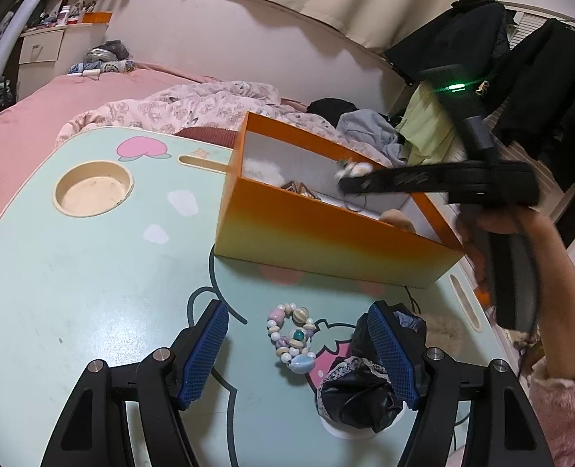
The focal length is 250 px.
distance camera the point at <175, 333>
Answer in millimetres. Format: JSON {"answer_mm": 120}
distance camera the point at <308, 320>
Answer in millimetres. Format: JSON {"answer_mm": 159}
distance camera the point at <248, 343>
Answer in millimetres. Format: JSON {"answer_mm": 135}
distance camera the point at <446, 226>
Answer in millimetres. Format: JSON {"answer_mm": 251}
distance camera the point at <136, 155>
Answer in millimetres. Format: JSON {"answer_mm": 211}
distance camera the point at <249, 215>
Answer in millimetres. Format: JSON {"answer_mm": 151}
